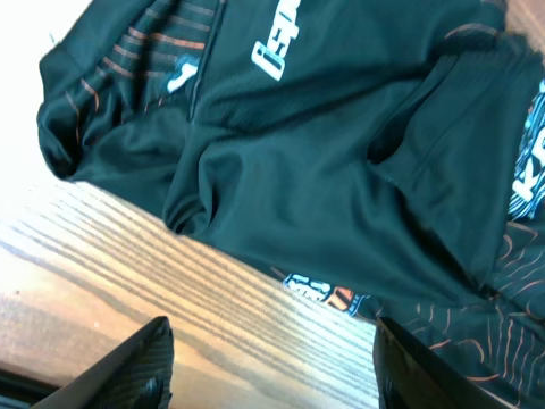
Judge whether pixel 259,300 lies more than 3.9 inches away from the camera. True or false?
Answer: True
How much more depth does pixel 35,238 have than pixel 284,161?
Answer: 1.1 inches
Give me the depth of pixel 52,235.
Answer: 8.5 inches
